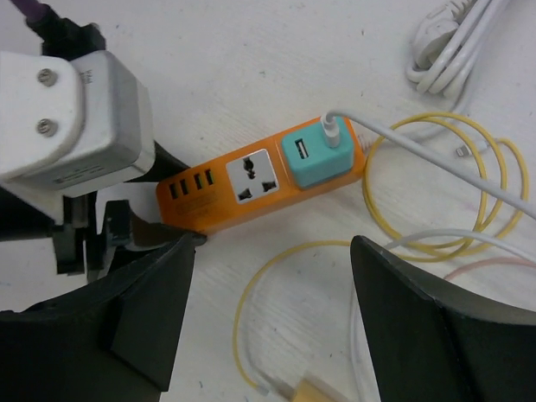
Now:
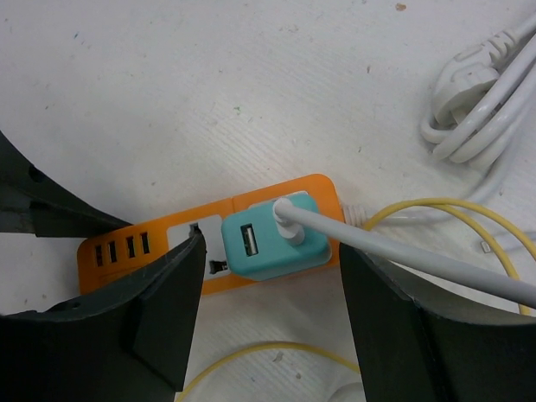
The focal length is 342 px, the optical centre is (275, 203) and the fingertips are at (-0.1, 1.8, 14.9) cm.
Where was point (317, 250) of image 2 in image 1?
[349, 149]
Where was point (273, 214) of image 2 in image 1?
[321, 121]
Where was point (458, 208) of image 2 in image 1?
[447, 120]
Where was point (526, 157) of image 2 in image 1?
[483, 87]
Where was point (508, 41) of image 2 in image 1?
[464, 1]
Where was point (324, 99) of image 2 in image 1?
[331, 59]
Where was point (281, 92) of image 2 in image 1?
[296, 57]
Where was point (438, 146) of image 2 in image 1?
[420, 83]
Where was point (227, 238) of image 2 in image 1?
[286, 150]
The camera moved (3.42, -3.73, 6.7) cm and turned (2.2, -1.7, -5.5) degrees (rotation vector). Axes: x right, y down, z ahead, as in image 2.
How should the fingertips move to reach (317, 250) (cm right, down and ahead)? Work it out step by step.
In image 1: (349, 149)
Lens distortion: small
Without the rotation = (349, 149) rotated by (-2.2, 1.7, 5.5) degrees = (364, 170)
Disparity in y = 170 - 250 = -80 px
Pixels from centre = 170 - 203 = -33 px
Depth = (focal length × move down - pixels from centre × move ahead) / disparity = (342 × (-3.73) - (-33) × 6.7) / (-80) = (-1275.66 - (-221.1)) / (-80) = -1054.56 / (-80) = 13.2 cm
Right of the camera = (x - centre x) × depth / focal length = (317 - 275) × 13.2 / 342 = 1.6 cm
Down from the camera = (y - centre y) × depth / focal length = (250 - 203) × 13.2 / 342 = 1.8 cm
Offset = (right, down, depth) - fingertips = (1.6, 1.8, 13.2) - (-0.1, 1.8, 14.9) = (1.7, 0.0, -1.7) cm
If I closed now, would that point be between the fingertips? maybe
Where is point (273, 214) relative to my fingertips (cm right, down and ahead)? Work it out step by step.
In image 1: (321, 121)
Lens distortion: small
Without the rotation = (321, 121) rotated by (-2.2, 1.7, 5.5) degrees = (338, 140)
Disparity in y = 140 - 214 = -74 px
Pixels from centre = 140 - 203 = -63 px
Depth = (focal length × move down - pixels from centre × move ahead) / disparity = (342 × (-3.73) - (-63) × 6.7) / (-74) = (-1275.66 - (-422.1)) / (-74) = -853.56 / (-74) = 11.5 cm
Right of the camera = (x - centre x) × depth / focal length = (273 - 275) × 11.5 / 342 = -0.1 cm
Down from the camera = (y - centre y) × depth / focal length = (214 - 203) × 11.5 / 342 = 0.4 cm
Offset = (right, down, depth) - fingertips = (-0.1, 0.4, 11.5) - (-0.1, 1.8, 14.9) = (0.0, -1.4, -3.4) cm
If I closed now, would that point be between the fingertips? no
